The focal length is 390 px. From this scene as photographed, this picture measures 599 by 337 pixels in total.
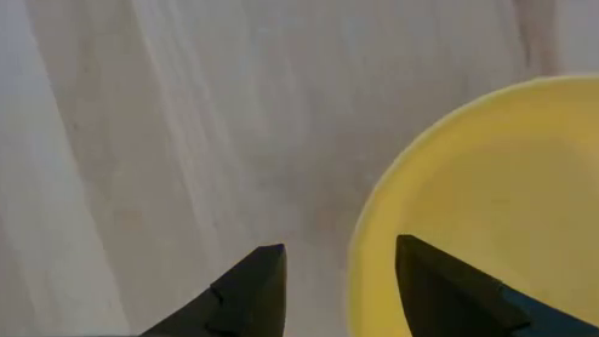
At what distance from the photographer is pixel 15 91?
0.575 feet

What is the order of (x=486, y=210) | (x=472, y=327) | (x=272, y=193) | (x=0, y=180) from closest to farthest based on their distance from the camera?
(x=472, y=327) < (x=486, y=210) < (x=272, y=193) < (x=0, y=180)

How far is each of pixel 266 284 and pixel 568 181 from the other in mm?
112

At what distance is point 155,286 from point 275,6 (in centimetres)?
12.8

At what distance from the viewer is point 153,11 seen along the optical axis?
0.526ft

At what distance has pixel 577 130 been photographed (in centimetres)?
12.0

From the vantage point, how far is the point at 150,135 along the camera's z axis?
0.166m

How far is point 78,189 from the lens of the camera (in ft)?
0.571

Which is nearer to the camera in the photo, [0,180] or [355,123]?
[355,123]

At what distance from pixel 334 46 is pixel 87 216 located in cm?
13.0

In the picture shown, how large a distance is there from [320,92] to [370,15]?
0.109 feet

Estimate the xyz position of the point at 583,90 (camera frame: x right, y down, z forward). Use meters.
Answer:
(0.079, -0.022, 0.109)

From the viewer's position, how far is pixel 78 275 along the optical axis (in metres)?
0.178

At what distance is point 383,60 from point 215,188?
0.084m

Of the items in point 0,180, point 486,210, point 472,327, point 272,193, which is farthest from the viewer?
point 0,180

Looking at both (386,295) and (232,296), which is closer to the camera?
(232,296)

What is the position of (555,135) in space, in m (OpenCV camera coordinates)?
(0.080, -0.010, 0.122)

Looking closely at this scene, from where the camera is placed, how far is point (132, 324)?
0.176 metres

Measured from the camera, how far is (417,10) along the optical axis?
14.3 centimetres

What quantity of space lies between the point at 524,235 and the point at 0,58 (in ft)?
0.746

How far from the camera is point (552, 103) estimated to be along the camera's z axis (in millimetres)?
113

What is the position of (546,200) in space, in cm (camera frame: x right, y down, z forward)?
(8.4, 1.1, 13.3)
